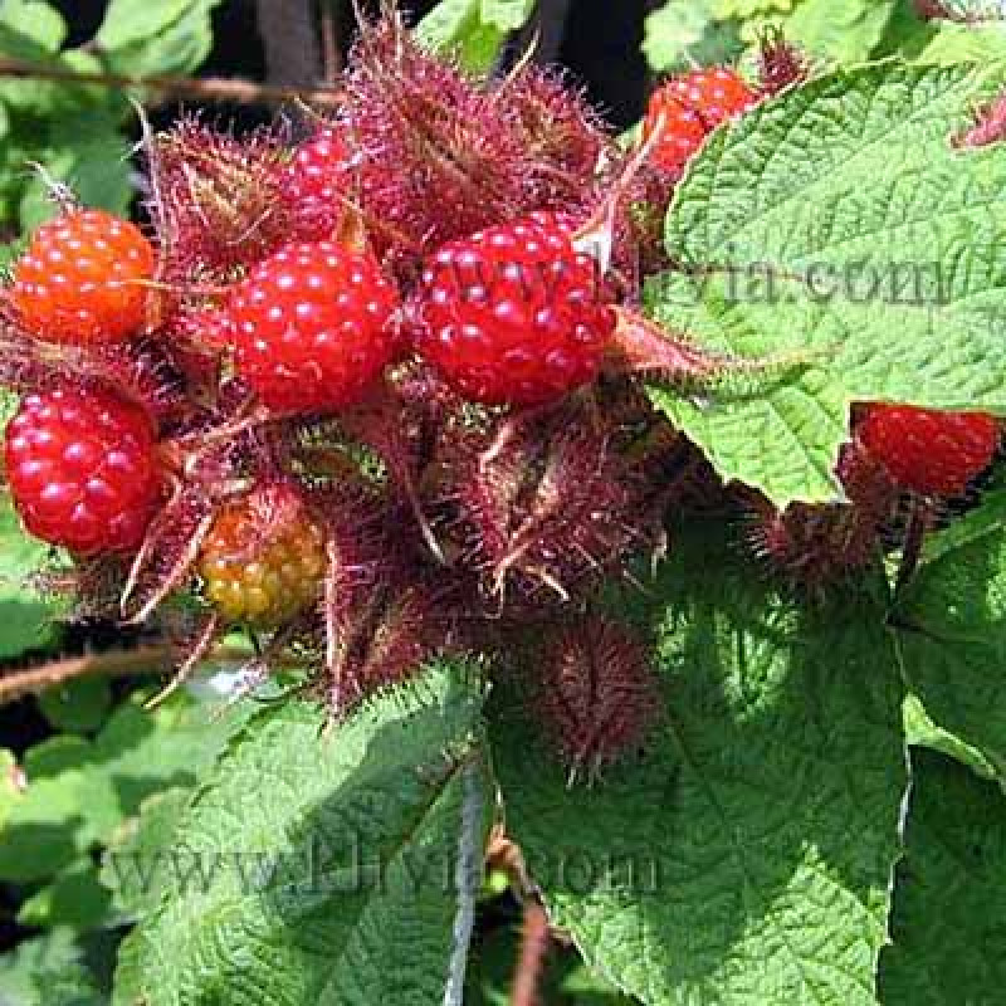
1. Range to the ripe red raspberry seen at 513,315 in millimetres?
Along the camera's viewing axis, the ripe red raspberry seen at 513,315 is 224 mm out.
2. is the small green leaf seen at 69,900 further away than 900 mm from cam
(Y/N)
N.
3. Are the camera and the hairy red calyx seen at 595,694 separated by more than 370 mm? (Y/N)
N.
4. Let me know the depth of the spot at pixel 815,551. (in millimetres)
The spot at pixel 815,551 lies at roughly 248 mm from the camera.
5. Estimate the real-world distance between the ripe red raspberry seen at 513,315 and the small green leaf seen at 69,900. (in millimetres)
Taking depth into account, the ripe red raspberry seen at 513,315 and the small green leaf seen at 69,900 are 199 mm apart.
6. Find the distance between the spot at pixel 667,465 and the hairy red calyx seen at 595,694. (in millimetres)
The vector from the spot at pixel 667,465 to the hairy red calyx seen at 595,694 has a length of 19 mm.
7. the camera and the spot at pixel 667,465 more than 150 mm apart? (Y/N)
Y.
